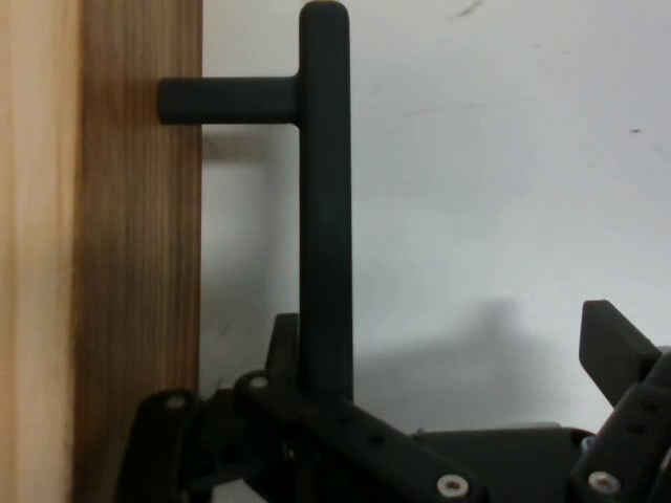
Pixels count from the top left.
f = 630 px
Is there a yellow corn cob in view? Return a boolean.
false

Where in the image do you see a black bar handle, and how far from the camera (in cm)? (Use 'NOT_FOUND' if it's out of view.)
x=326, y=210, 15 cm

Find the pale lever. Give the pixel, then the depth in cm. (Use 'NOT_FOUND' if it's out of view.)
NOT_FOUND

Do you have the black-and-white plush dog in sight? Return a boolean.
false

